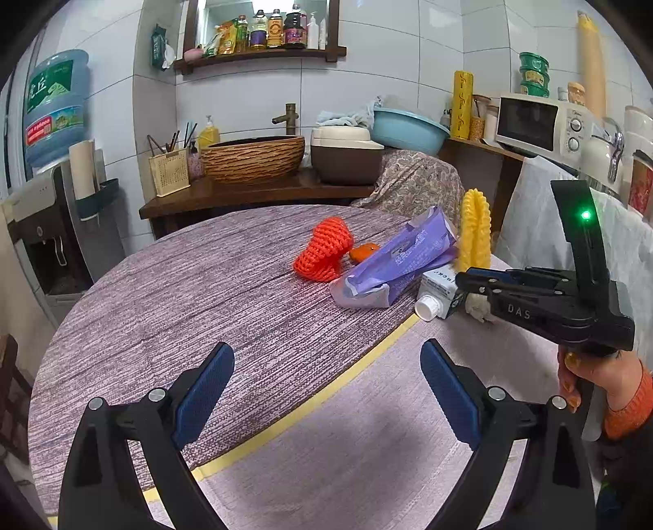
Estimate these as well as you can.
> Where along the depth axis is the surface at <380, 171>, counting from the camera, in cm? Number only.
75.9
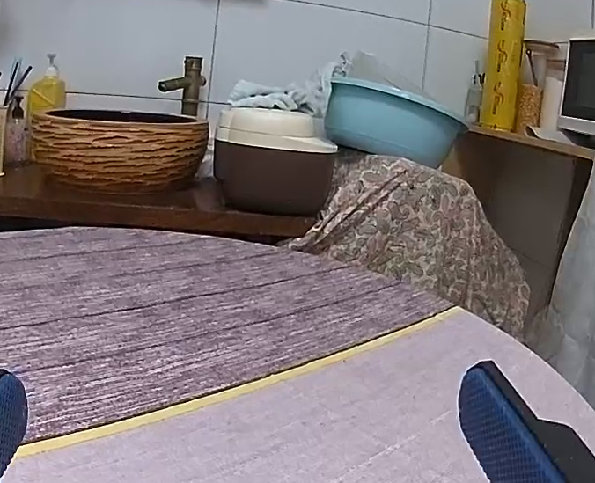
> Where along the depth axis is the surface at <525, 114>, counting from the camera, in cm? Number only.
129.2
